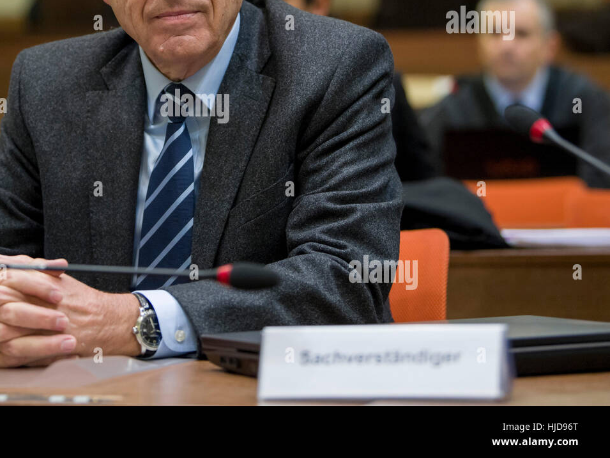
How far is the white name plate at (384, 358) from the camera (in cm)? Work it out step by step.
Opposite edges: (259, 363), (509, 361)
Physical size ≈ 23.4 cm
Size in pixels = sqrt((509 - 259)^2 + (363 - 361)^2) = 250 px
Focal length ≈ 960 px
Depth = focal length * physical size / size in pixels = 960 * 23.4 / 250 = 89.9 cm
